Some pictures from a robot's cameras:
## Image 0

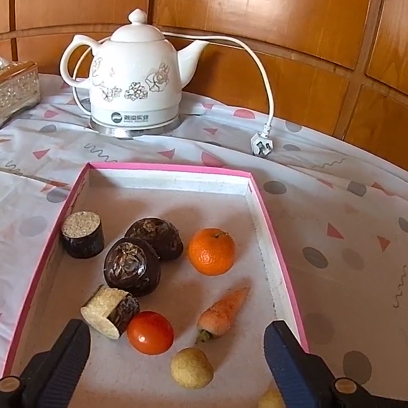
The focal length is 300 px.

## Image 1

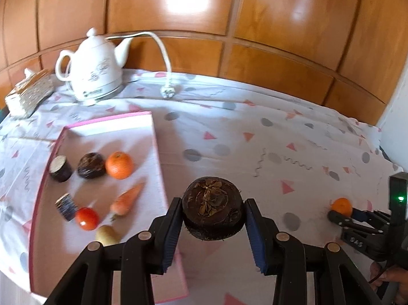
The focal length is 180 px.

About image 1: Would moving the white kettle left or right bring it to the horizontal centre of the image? Right
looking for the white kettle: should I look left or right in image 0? Left
